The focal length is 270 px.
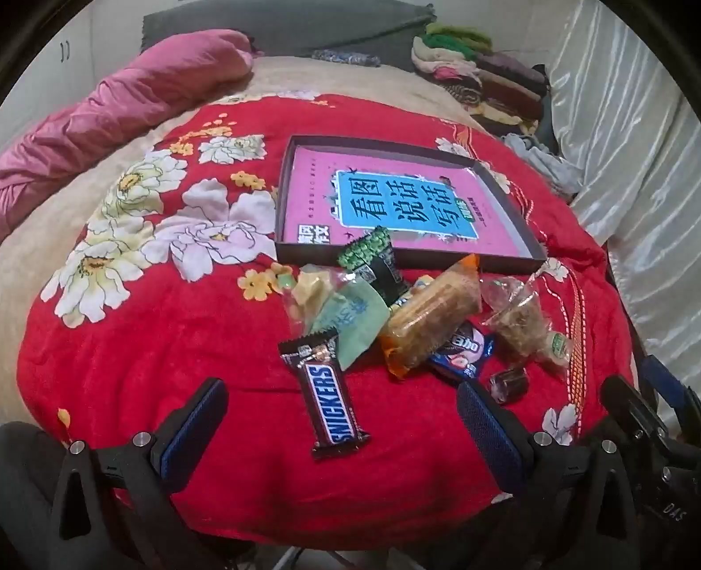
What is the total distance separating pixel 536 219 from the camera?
0.344 metres

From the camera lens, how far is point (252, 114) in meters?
0.444

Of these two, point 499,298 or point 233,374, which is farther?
point 499,298

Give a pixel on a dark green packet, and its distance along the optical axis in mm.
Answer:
(374, 264), 201 mm

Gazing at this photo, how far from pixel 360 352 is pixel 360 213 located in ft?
0.555

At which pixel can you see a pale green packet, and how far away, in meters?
(350,319), 0.185 meters

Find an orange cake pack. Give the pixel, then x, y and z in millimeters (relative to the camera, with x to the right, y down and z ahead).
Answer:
(433, 316), at (56, 21, 179)

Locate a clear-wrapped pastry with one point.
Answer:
[519, 321]

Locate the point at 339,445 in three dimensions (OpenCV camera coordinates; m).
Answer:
(-0.007, 0.103, 0.154)

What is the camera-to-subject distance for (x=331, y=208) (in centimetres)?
29.3

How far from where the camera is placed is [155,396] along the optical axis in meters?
0.158

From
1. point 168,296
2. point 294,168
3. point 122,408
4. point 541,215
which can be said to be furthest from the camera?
point 541,215

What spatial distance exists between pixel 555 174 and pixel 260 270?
156.9cm

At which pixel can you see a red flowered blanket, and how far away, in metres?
(173, 343), 0.181 metres

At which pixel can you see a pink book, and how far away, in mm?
(394, 206), 310 mm

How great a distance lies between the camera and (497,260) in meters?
0.251

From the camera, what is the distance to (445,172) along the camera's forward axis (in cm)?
38.8

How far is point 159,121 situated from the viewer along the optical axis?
466 millimetres

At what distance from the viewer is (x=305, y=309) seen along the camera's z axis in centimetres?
18.5

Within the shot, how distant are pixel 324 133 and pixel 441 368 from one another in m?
0.416

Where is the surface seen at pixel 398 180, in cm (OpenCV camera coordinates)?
(6.6, -14.4, 35.0)

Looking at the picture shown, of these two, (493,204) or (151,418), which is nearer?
(151,418)

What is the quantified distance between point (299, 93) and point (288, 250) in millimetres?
573
